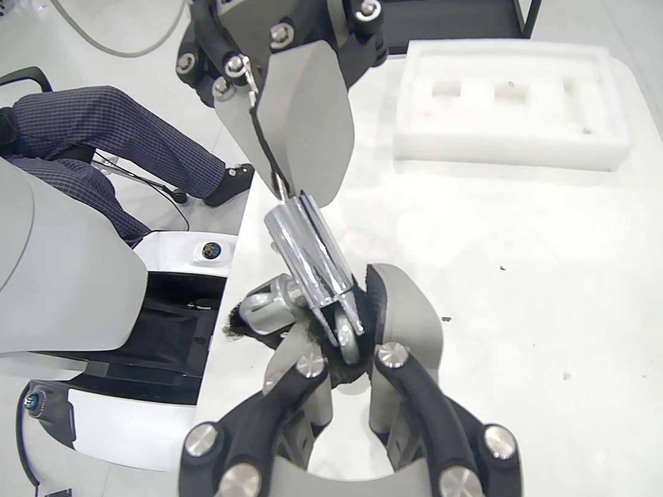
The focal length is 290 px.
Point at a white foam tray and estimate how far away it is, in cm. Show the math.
Pixel: (473, 101)
Edge pixels: (399, 96), (622, 108)
Size in pixels = √((622 - 399)² + (108 - 96)²) = 223 px
Actual size ≈ 30.0 cm
Depth = focal length × actual size / size in pixels = 290 × 30.0 / 223 = 39.0 cm
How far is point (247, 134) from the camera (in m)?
0.103
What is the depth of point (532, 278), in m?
0.334
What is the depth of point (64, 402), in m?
0.647
